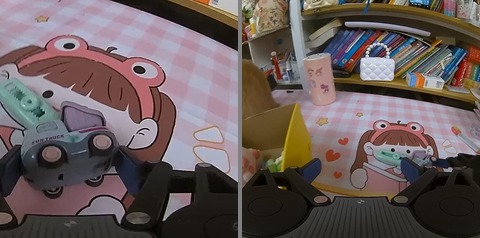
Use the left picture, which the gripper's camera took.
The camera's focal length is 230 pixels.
what is distance of the grey-blue toy truck at (67, 152) to the camera
Answer: 11.3 cm
Given the spot at (120, 136) and the pink-and-white checked mat at (108, 26), return the one farther from the camera.
Answer: the pink-and-white checked mat at (108, 26)
Can you see whether the spot at (19, 29) or the spot at (172, 133) is farther from the camera?
Answer: the spot at (19, 29)
